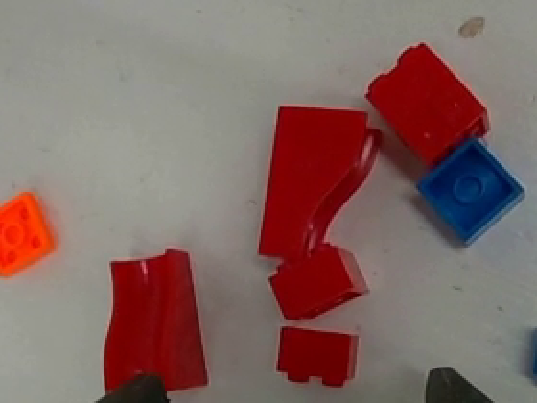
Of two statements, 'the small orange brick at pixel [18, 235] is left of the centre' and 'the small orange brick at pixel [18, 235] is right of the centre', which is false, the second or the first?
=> the second
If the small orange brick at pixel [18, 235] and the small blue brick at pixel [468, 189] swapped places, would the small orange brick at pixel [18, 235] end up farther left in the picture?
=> no
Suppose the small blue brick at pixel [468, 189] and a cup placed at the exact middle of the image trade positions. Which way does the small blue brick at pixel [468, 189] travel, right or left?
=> left
